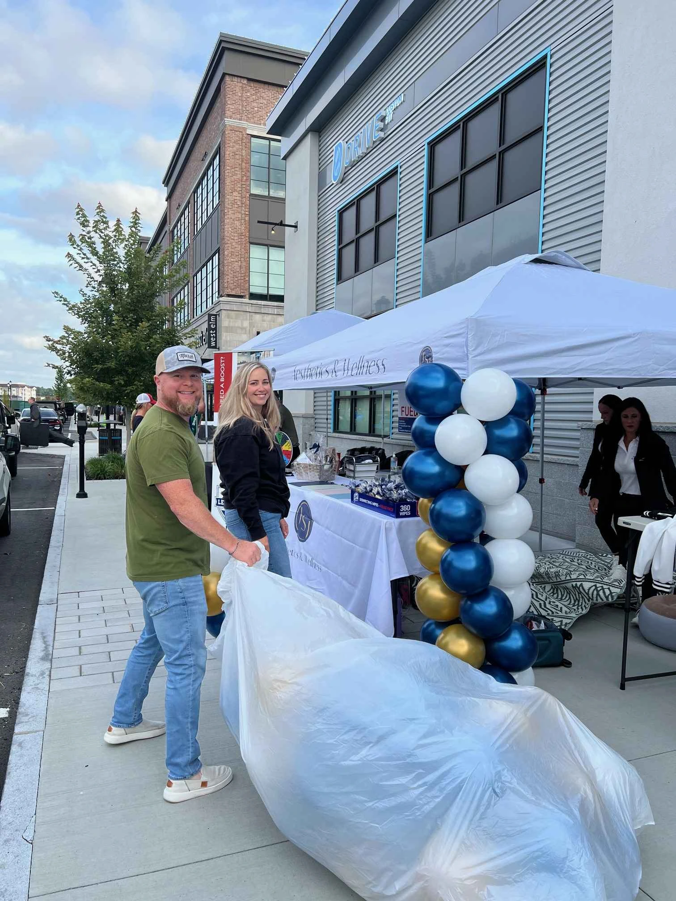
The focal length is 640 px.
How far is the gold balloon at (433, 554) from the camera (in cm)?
355.3
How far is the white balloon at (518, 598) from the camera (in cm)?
350.6
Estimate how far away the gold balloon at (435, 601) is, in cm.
352.3
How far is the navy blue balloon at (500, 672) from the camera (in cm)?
336.7
